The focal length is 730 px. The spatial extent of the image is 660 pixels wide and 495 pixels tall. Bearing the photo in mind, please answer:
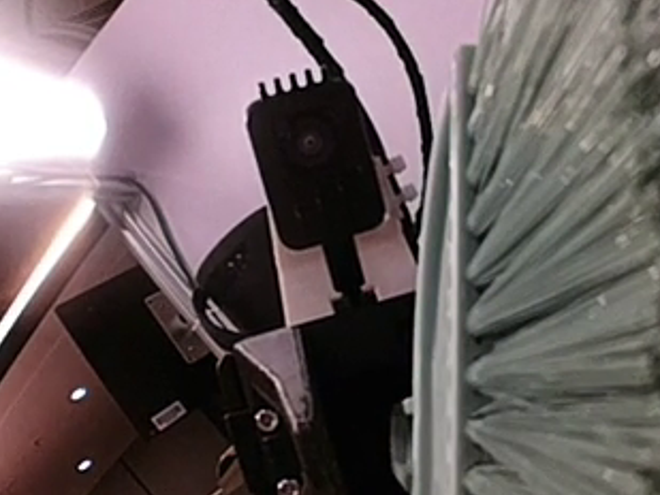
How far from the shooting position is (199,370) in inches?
37.90

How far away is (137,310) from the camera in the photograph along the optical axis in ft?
3.164

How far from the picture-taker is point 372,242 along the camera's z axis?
0.232 m

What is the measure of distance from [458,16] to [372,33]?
10.0cm

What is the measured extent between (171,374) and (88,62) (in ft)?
1.404

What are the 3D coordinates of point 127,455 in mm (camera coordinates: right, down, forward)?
(-1240, 1225, 4128)

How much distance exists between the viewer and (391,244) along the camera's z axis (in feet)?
0.760

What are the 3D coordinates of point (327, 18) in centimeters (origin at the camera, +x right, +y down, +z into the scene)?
(-0.8, -26.6, 81.8)

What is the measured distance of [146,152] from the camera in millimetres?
919

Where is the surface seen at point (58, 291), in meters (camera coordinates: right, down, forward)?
(-1.541, 0.248, 3.923)

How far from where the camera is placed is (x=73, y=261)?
3.846 m

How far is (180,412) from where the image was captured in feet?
3.086

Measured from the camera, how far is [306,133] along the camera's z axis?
0.224m

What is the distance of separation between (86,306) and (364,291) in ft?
2.632

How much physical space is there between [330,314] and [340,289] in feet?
0.039

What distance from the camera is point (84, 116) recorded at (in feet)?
2.622
